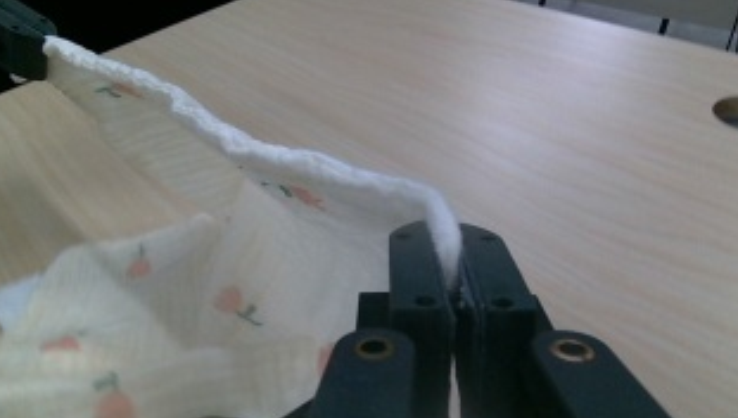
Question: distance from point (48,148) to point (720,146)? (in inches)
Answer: 20

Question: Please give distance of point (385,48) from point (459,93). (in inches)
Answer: 4

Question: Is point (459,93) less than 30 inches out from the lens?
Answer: yes

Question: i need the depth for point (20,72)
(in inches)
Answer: 10

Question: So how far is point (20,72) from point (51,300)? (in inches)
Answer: 5

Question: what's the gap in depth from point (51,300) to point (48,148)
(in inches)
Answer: 6

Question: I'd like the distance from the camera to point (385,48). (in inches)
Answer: 19

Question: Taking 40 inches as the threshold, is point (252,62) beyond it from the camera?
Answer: no

